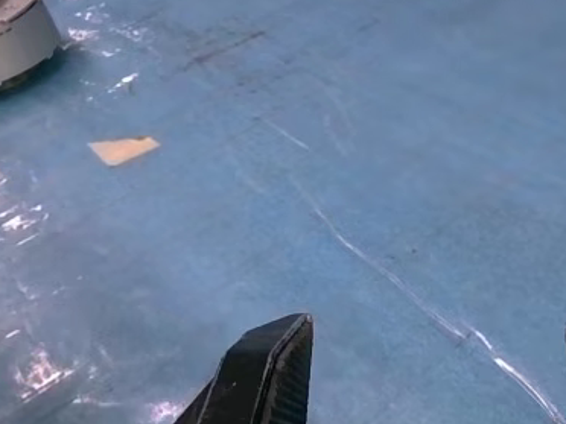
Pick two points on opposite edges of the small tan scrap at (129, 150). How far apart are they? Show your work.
Actual size ≈ 3.0 cm
Edges: (96, 155), (159, 147)
Size in the image = √((159 - 96)² + (155 - 147)²) = 64 px
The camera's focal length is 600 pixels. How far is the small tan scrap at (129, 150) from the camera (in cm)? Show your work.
Depth = focal length × actual size / size in the image = 600 × 3.0 / 64 = 28.1 cm
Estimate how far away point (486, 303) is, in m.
0.190
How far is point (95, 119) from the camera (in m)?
0.301
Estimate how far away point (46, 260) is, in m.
0.226
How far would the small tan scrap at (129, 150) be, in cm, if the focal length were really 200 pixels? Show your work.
Depth = focal length × actual size / size in the image = 200 × 3.0 / 64 = 9.4 cm
